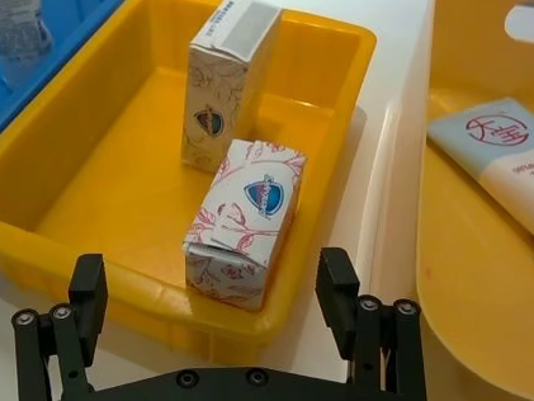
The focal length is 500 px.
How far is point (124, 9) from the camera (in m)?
0.35
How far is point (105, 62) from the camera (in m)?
0.34
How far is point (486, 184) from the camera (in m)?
0.32
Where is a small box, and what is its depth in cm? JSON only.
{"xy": [244, 225], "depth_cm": 19.1}
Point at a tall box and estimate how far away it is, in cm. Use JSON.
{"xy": [228, 78], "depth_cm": 27.0}
